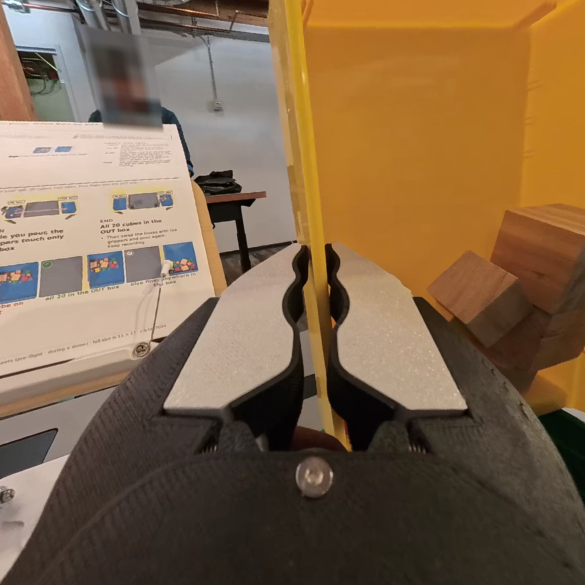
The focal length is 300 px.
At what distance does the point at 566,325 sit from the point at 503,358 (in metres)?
0.039

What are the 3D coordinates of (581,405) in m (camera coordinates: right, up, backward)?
(0.206, -0.079, -0.201)

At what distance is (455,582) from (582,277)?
172mm

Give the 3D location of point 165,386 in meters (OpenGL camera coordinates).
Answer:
(-0.028, -0.021, -0.072)

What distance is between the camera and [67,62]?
292.6cm

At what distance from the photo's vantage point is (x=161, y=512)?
5.0 centimetres

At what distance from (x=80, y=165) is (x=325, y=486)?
16.82 inches

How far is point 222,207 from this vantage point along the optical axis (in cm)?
158.7

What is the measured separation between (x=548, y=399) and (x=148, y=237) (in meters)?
0.372

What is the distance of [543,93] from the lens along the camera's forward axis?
0.562 feet

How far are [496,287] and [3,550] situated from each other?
0.458 meters

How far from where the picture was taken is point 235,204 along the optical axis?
161.6 cm

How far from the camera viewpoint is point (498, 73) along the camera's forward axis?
0.172 metres

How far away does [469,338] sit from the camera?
0.186 meters

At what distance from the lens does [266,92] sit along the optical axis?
411.3 cm

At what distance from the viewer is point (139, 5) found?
10.289 ft

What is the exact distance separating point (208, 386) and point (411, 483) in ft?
0.148

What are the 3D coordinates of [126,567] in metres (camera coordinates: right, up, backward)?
(-0.022, -0.036, -0.045)
